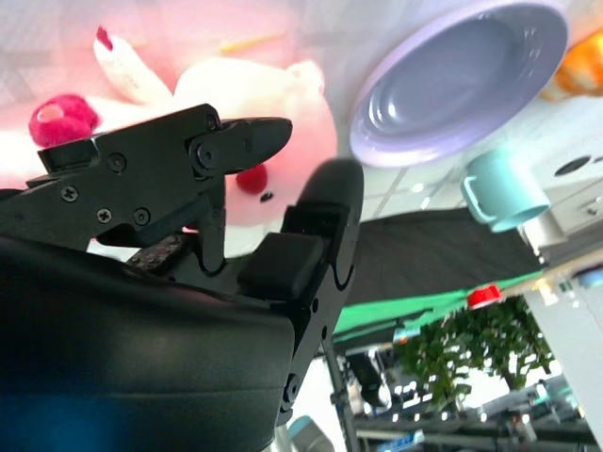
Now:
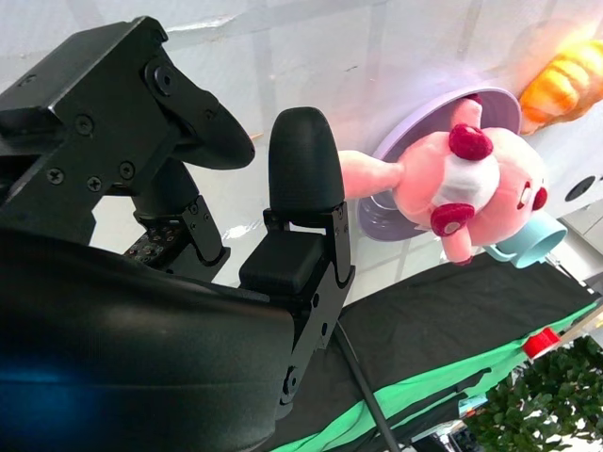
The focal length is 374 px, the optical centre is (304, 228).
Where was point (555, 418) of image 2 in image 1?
[469, 354]
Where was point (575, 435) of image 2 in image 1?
[480, 369]
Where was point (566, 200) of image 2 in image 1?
[556, 175]
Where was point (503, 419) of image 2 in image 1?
[426, 348]
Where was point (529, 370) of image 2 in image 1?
[460, 314]
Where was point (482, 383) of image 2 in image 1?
[421, 320]
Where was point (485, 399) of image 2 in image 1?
[418, 332]
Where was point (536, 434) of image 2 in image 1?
[449, 364]
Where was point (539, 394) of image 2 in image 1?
[463, 333]
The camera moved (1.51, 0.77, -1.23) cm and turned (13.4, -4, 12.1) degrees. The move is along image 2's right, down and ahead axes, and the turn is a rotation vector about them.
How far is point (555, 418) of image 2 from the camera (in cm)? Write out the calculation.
Same point in image 1: (469, 354)
Lens distortion: small
With the camera's turn undone = (469, 354) rotated by (-13.4, 4, -12.1) degrees = (558, 420)
Disparity in x = 558 - 555 = 3 px, too small to triangulate
Depth ≈ 388.4 cm
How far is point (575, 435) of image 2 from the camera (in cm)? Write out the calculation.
Same point in image 1: (480, 369)
Lens distortion: small
With the camera's turn undone = (480, 369) rotated by (-13.4, 4, -12.1) degrees = (577, 436)
Disparity in x = 577 - 575 = 2 px, too small to triangulate
Depth ≈ 381.6 cm
